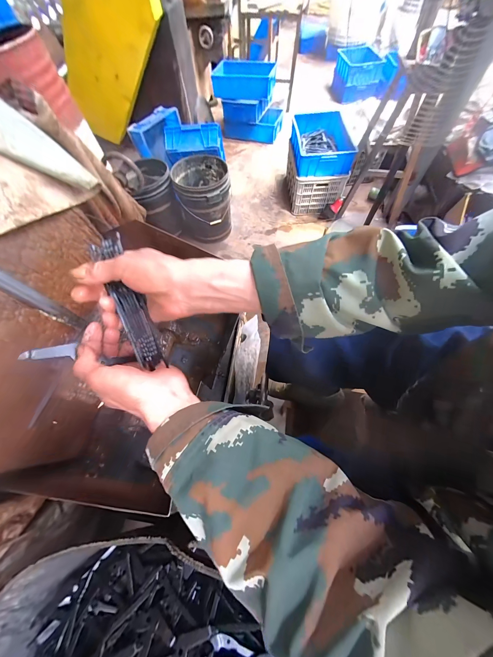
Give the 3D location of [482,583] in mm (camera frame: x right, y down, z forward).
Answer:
(156, 168, 152)

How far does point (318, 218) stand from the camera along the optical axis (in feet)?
5.996

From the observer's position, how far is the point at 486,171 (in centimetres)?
122.8

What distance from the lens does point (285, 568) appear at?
161mm

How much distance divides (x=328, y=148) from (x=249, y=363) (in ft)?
6.637

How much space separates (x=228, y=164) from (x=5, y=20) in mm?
1510

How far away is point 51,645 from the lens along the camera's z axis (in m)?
0.316

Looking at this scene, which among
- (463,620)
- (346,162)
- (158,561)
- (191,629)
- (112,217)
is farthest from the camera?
(346,162)

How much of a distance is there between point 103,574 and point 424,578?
0.430 meters

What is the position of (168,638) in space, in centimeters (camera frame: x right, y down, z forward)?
(-10.2, 40.3, 29.9)

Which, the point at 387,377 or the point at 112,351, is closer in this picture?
the point at 112,351

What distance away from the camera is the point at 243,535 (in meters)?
0.182

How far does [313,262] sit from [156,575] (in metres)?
0.475

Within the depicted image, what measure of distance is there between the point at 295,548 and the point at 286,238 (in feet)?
6.154

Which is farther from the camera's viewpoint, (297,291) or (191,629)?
(191,629)

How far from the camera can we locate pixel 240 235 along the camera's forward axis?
5.857ft

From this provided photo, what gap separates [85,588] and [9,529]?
0.138 m

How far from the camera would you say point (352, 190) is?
1.830 meters

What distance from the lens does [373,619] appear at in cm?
13.5

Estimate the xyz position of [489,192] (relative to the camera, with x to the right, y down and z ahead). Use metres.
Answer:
(1.266, -0.708, 1.199)

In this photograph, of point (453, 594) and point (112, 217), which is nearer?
point (453, 594)

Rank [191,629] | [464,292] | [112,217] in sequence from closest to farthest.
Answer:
1. [464,292]
2. [191,629]
3. [112,217]

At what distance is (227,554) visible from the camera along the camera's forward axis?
18.1 centimetres
